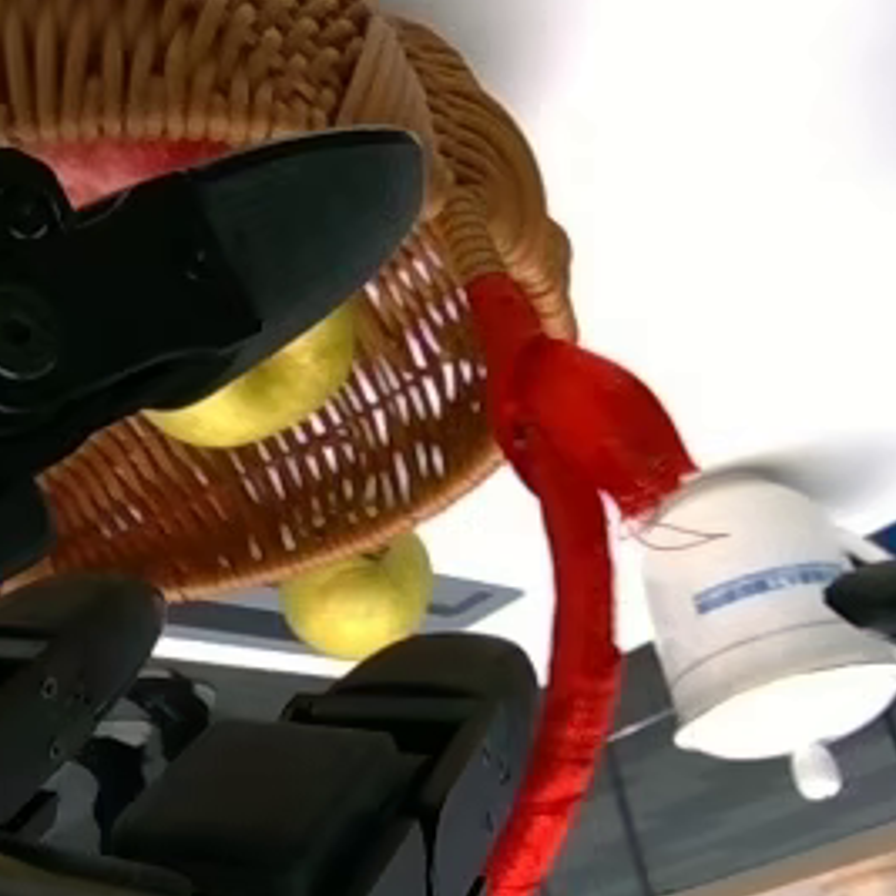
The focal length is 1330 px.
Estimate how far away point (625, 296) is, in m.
0.408
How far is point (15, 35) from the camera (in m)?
0.202
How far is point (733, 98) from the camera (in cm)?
33.1
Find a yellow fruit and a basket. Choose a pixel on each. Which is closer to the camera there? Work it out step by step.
Yellow fruit: at (350, 605), depth: about 49.7 cm
Basket: at (119, 31), depth: about 20.2 cm
Compare the depths: 20.2 < 49.7
Closer to the camera: basket
